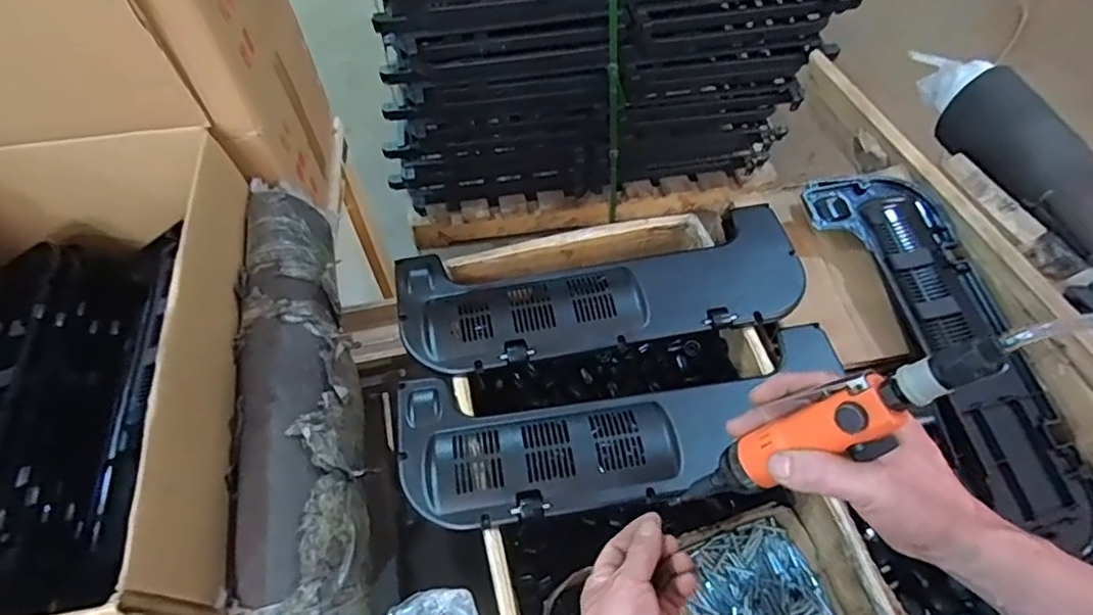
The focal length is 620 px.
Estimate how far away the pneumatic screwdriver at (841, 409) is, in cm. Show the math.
Opposite edges: (695, 482), (1004, 366)
Actual size across the line of sight ≈ 23.2 cm
Apparent size = √((1004 - 695)² + (482 - 366)²) = 330 px
Distance from the camera = focal length · actual size / apparent size = 620 · 23.2 / 330 = 43.6 cm
